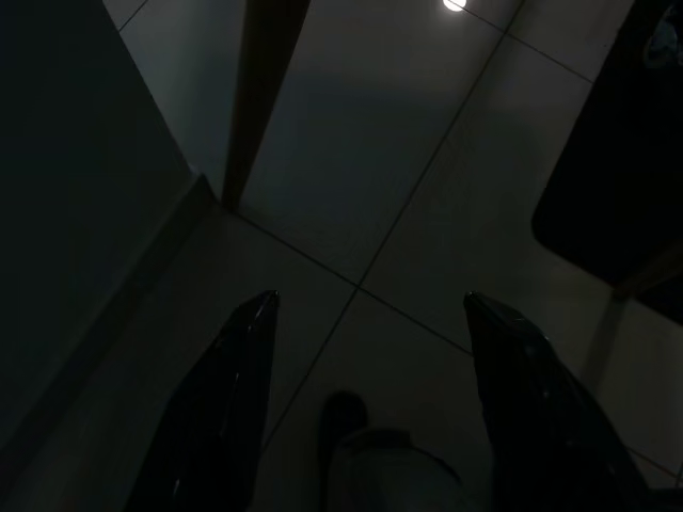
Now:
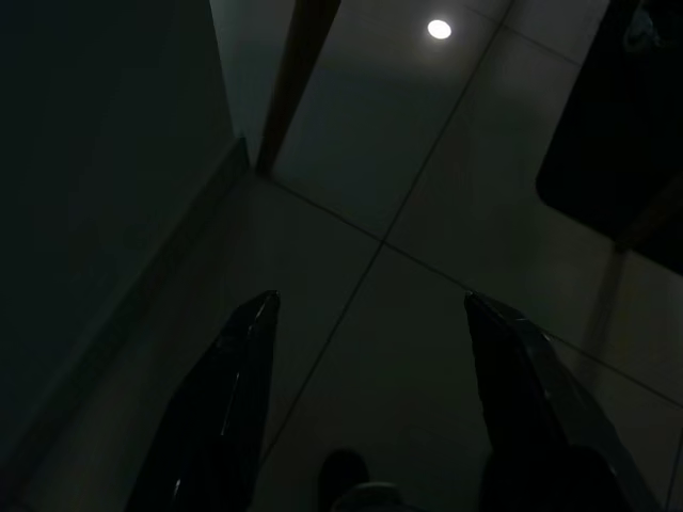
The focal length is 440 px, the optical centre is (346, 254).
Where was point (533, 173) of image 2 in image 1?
[530, 207]
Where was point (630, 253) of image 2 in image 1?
[631, 301]
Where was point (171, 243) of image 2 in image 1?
[120, 295]
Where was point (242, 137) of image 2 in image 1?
[202, 174]
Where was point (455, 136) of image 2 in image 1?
[446, 163]
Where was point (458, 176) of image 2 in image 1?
[446, 210]
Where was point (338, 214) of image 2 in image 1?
[311, 254]
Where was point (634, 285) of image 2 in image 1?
[633, 336]
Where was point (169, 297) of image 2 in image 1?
[122, 345]
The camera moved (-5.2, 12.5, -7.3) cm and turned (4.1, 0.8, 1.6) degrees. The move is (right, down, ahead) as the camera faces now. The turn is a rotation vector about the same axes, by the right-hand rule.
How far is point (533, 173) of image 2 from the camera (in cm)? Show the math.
In image 1: (530, 207)
Lens distortion: small
Corrected for the turn = (530, 207) rotated by (-4.1, -0.8, -1.6) degrees = (521, 234)
Parallax in y = 234 - 173 = 61 px
Pixels from centre = 234 - 254 = -20 px
Depth = (focal length * move down - pixels from centre * move ahead) / parallax = (440 * 12.5 - (-20) * (-7.3)) / 61 = (5500 - 146) / 61 = 5354 / 61 = 87.8 cm
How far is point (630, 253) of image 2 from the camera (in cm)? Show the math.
In image 1: (631, 301)
Lens distortion: small
Corrected for the turn = (631, 301) rotated by (-4.1, -0.8, -1.6) degrees = (627, 325)
Parallax in y = 325 - 253 = 72 px
Pixels from centre = 325 - 254 = 71 px
Depth = (focal length * move down - pixels from centre * move ahead) / parallax = (440 * 12.5 - 71 * (-7.3)) / 72 = (5500 - (-518.3)) / 72 = 6018.3 / 72 = 83.6 cm
